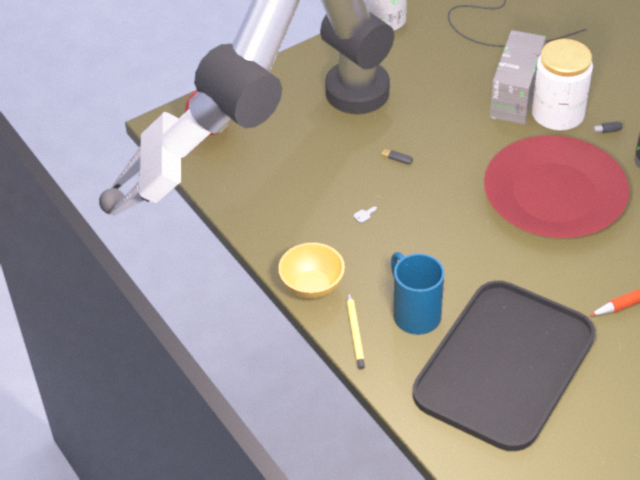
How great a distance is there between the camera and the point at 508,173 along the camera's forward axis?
214.1 cm

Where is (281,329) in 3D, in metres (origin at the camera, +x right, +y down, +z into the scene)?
(-0.082, 0.190, 2.885)

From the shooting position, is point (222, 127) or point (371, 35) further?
point (371, 35)

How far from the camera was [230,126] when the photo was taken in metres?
2.244

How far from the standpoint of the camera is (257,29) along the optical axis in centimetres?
184.9

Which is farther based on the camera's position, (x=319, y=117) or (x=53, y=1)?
(x=53, y=1)

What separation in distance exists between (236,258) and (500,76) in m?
0.524

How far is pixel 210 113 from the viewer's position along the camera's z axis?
184.4cm

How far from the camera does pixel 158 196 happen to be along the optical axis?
192.1 cm

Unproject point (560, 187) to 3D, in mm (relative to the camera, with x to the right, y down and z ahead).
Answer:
(377, -82, 2125)

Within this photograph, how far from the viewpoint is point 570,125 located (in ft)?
7.237

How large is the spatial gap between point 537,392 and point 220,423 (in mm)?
536

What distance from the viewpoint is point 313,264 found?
202.2 cm

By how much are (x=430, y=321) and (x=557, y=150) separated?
420mm

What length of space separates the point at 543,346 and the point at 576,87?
18.21 inches

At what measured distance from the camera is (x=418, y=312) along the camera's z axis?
190.3cm

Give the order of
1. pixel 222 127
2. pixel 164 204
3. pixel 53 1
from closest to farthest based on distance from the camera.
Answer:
pixel 222 127, pixel 164 204, pixel 53 1

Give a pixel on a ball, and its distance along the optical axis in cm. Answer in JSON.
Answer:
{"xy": [110, 199], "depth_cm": 199.8}
